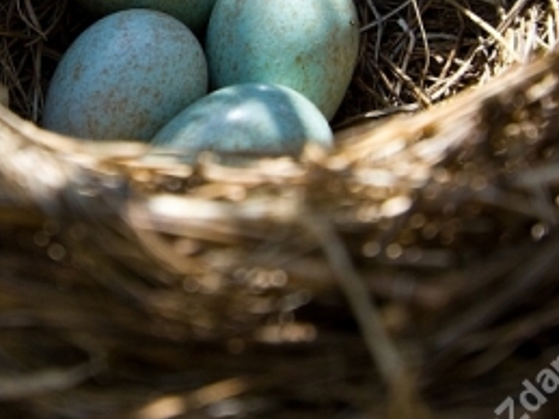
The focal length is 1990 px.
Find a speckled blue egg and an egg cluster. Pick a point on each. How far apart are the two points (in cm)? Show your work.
Speckled blue egg: at (247, 122), depth: about 27.5 cm
Egg cluster: at (162, 22), depth: about 30.2 cm
Difference in the image plane: about 1.8 cm
Depth difference = 30.2 - 27.5 = 2.7 cm
Straight-line distance = sqrt(difference in the image plane^2 + depth difference^2) = sqrt(1.8^2 + 2.7^2) = 3.2 cm
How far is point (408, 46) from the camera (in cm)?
31.2
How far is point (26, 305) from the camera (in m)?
0.235
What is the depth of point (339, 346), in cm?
23.5
